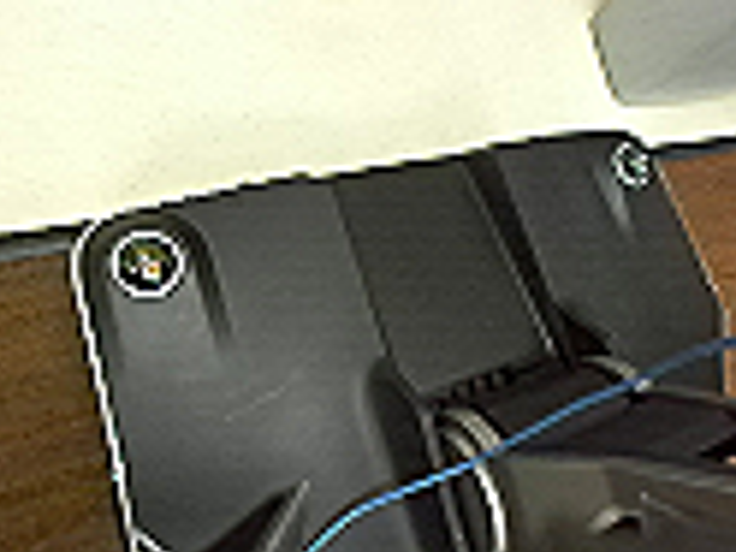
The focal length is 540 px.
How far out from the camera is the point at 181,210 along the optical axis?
0.461m

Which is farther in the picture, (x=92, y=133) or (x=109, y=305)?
(x=92, y=133)

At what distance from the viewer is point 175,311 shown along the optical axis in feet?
1.437

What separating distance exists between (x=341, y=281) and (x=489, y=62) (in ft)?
2.156

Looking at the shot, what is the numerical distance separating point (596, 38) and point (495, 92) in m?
0.285

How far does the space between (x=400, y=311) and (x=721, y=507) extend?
0.313 metres

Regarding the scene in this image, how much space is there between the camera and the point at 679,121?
1094 mm

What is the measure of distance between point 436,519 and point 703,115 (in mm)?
1098

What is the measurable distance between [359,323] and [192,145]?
0.428 meters

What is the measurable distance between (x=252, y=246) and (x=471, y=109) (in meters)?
0.595

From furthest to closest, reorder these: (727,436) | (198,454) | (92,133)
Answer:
(92,133) → (198,454) → (727,436)

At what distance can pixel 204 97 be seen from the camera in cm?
77.5

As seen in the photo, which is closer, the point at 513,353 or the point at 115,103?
the point at 513,353

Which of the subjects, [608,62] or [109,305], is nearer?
[109,305]

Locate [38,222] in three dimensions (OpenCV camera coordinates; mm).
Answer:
(-403, -65, 675)

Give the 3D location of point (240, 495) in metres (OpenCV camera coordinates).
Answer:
(-0.098, 0.170, 0.418)

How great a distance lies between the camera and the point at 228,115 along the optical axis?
0.781 m

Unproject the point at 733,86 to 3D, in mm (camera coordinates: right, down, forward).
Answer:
(667, -347, 963)

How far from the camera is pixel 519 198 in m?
0.567

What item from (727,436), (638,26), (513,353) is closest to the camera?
(727,436)

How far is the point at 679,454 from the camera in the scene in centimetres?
32.3

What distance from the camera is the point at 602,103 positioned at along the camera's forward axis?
1.033 metres

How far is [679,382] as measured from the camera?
22.09 inches
